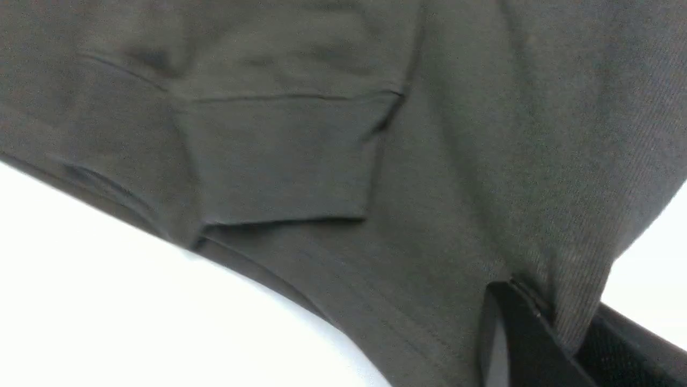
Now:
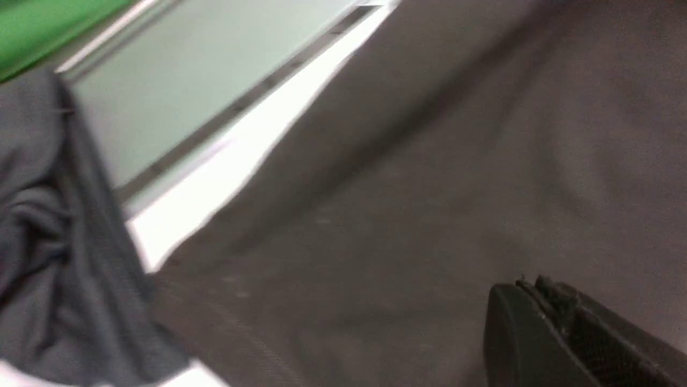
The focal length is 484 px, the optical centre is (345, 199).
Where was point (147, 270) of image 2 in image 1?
out of view
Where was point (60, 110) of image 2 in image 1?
out of view
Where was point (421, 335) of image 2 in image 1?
out of view
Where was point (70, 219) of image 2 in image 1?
out of view
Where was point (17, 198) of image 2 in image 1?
out of view
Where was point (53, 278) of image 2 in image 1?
out of view
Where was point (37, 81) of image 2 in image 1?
out of view
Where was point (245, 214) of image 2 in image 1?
out of view
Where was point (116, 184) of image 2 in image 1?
out of view
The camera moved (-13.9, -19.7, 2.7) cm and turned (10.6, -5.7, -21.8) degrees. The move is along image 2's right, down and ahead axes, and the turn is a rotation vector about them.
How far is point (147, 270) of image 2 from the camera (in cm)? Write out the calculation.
Same point in image 1: out of view, so can't triangulate
Depth by eye ≈ 27.5 cm
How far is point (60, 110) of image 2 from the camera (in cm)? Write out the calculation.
Same point in image 1: out of view, so can't triangulate
Depth by eye ≈ 28.0 cm
